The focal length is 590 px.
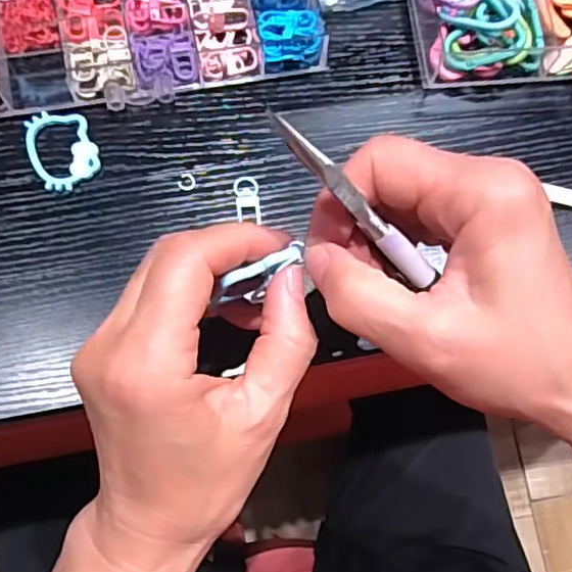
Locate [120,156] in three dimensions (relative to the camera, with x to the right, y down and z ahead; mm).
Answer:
(-88, -67, 325)

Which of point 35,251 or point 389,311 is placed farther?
point 35,251

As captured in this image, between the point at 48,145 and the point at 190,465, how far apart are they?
20.2 cm

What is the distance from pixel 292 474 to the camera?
3.664 ft

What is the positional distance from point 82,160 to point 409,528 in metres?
0.382

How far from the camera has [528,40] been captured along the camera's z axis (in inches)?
13.41

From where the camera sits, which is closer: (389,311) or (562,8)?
(389,311)

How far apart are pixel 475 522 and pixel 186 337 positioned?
423 millimetres

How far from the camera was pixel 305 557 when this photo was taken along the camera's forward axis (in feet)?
1.858

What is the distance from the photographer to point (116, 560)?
21.3 centimetres

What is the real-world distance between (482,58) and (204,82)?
154mm

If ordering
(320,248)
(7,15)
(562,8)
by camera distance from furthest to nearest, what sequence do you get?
(562,8)
(7,15)
(320,248)

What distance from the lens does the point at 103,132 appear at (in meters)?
0.328

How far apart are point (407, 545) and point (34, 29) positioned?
44.5cm

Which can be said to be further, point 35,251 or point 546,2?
point 546,2

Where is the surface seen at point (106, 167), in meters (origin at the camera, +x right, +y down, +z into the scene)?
(-0.094, -0.061, 0.322)

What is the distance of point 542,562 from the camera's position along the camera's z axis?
961 millimetres

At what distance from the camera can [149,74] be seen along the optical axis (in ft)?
1.074

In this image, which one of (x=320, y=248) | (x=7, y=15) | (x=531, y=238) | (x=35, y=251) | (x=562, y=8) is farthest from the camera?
(x=562, y=8)

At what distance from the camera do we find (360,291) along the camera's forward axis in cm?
20.1

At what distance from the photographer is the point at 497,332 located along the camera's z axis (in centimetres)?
19.1

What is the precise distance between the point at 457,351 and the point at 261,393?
71mm

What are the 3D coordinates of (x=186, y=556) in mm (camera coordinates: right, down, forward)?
(-38, 104, 217)
